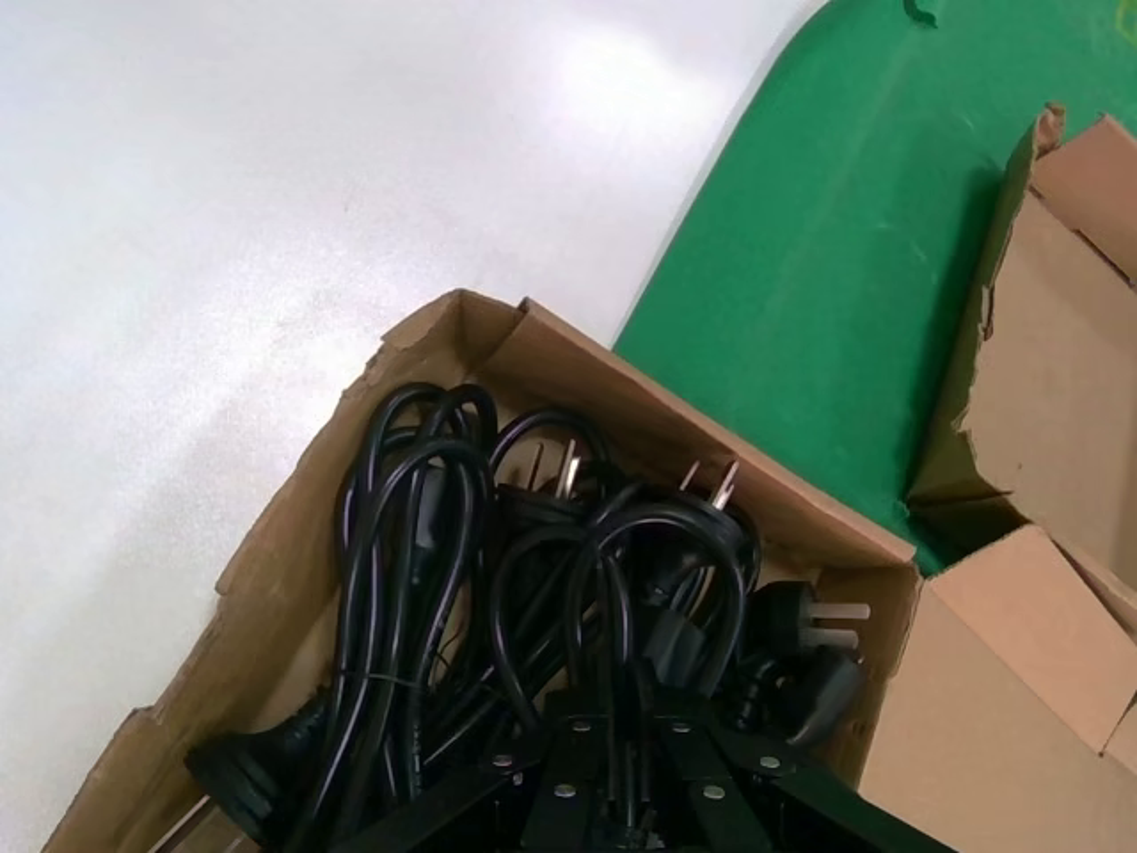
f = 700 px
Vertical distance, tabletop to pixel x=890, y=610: 5.1 cm.
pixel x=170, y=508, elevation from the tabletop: 0.0 cm.
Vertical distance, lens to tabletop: 26.2 cm.
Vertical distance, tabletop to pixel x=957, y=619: 5.1 cm.
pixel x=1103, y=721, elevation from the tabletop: 2.5 cm.
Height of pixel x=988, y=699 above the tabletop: 4.1 cm.
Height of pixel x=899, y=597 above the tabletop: 5.3 cm.
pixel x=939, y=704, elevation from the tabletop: 4.9 cm.
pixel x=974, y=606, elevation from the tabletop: 5.3 cm.
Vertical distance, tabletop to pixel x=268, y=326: 0.0 cm.
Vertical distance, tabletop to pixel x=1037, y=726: 3.1 cm.
